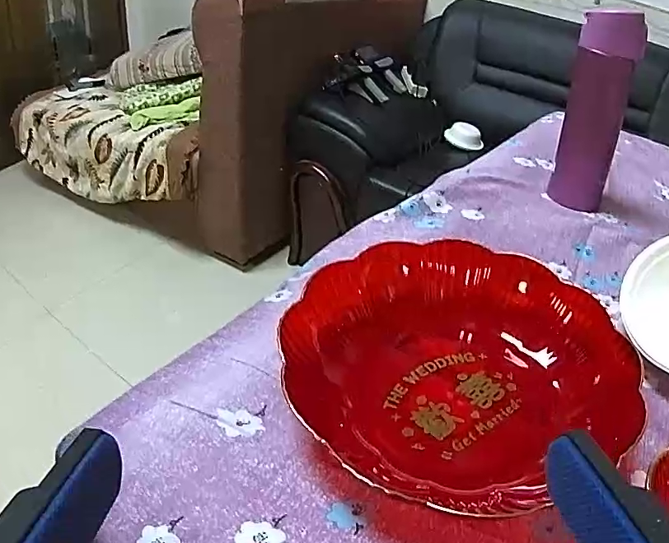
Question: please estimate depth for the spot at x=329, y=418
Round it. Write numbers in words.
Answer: twenty-four centimetres

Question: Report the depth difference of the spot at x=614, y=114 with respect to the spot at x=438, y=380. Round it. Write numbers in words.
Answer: fourteen centimetres

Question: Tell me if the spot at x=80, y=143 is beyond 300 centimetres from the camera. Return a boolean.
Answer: false

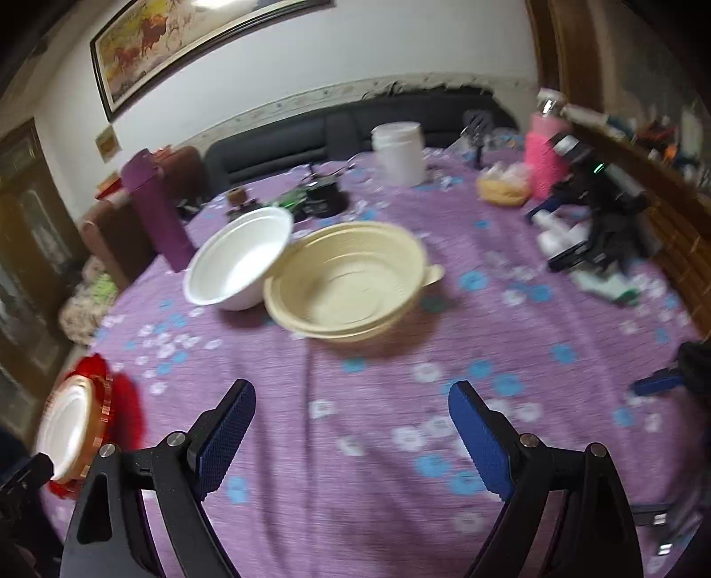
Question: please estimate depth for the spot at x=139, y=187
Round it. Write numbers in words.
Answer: thirty centimetres

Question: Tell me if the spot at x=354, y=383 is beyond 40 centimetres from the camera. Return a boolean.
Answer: false

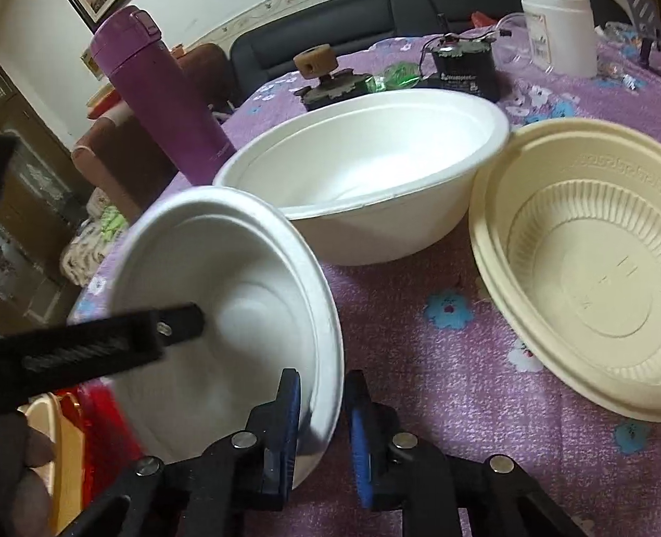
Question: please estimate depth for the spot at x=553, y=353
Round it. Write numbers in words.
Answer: seven centimetres

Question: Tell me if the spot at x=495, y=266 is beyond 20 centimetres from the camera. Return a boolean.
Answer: false

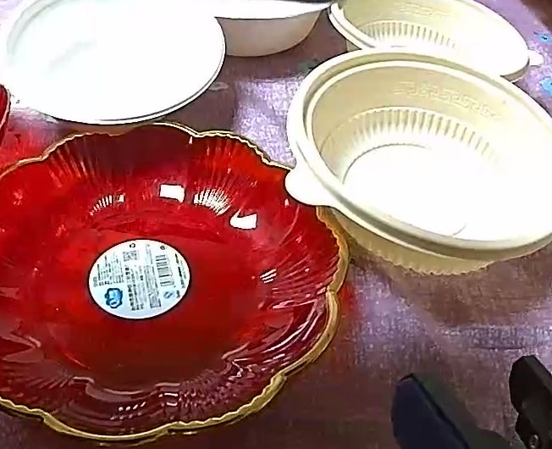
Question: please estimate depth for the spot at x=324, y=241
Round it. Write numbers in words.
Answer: twenty-one centimetres

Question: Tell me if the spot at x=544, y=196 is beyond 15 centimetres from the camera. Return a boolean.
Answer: true

